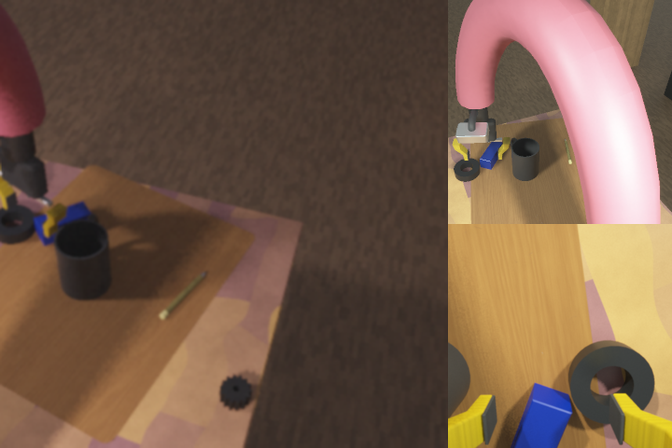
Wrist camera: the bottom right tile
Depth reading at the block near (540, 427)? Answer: about 16.6 cm
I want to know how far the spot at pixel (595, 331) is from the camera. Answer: about 18.7 cm
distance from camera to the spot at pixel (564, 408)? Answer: about 16.7 cm
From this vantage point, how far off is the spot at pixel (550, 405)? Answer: about 16.3 cm
